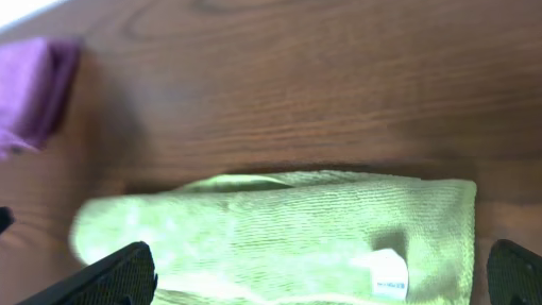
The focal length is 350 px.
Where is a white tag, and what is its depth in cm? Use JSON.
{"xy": [386, 264], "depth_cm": 18.0}
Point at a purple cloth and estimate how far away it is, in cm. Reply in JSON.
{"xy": [27, 68], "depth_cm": 40.3}
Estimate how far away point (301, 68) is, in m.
0.278
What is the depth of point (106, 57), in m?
0.406
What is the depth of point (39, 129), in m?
0.401
